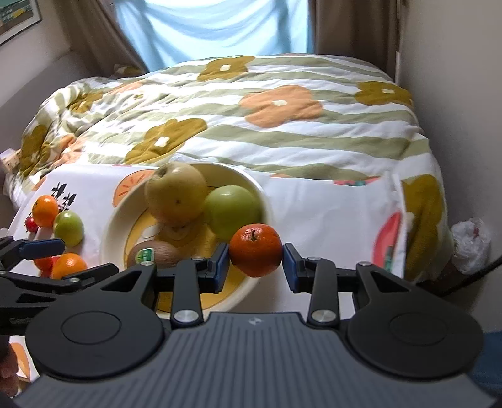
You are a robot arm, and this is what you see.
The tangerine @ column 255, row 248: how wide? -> ~3.0cm
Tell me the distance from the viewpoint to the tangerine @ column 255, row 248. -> ~12.5cm
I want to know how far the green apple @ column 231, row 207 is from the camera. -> ~21.8cm
